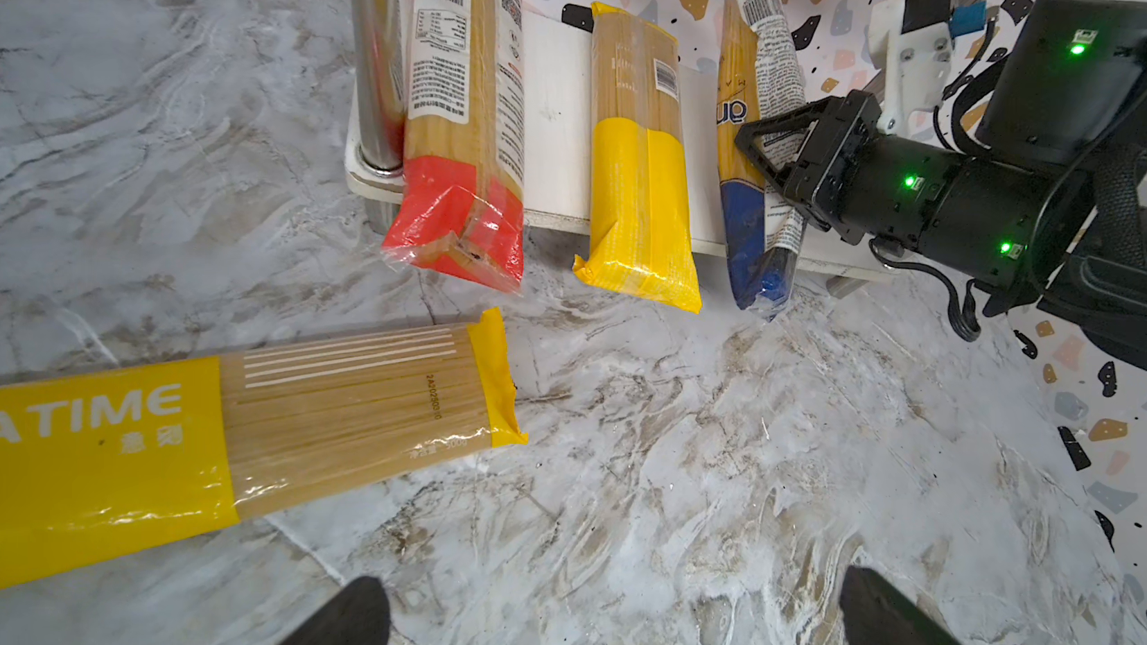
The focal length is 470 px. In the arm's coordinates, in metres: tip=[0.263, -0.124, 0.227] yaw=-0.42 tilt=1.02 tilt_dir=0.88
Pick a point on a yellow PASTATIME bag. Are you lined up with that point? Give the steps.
Yellow PASTATIME bag: at (93, 458)
Where the gripper would land if lowered vertically: (461, 608)
Offset right in the image ≈ -0.174 m
Offset up in the image ≈ 0.057 m
Image right, in the arm's axes = (cos(yaw), sin(yaw)) = (cos(-0.42), sin(-0.42)) = (0.913, -0.408)
Image up, in the arm's axes = (-sin(yaw), cos(yaw)) = (0.408, 0.913)
Move = offset right × image right + offset up × image up = -0.174 × (0.913, -0.408) + 0.057 × (0.408, 0.913) = (-0.136, 0.123) m
New position = tip + move = (0.263, -0.124) + (-0.136, 0.123) = (0.127, -0.001) m
Length of the move = √((-0.136)² + 0.123²) = 0.183 m
Lined up (within 0.02 m)? 0.183 ≥ 0.02, so no
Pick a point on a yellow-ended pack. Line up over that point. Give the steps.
Yellow-ended pack: at (642, 264)
Where the gripper would land if lowered vertically: (461, 608)
Offset right in the image ≈ 0.073 m
Offset up in the image ≈ 0.182 m
Image right, in the arm's axes = (cos(yaw), sin(yaw)) = (cos(-0.42), sin(-0.42)) = (0.913, -0.408)
Image up, in the arm's axes = (-sin(yaw), cos(yaw)) = (0.408, 0.913)
Move = offset right × image right + offset up × image up = 0.073 × (0.913, -0.408) + 0.182 × (0.408, 0.913) = (0.141, 0.136) m
New position = tip + move = (0.263, -0.124) + (0.141, 0.136) = (0.404, 0.012) m
Length of the move = √(0.141² + 0.136²) = 0.196 m
Lined up before moving (within 0.02 m)? 0.196 ≥ 0.02, so no
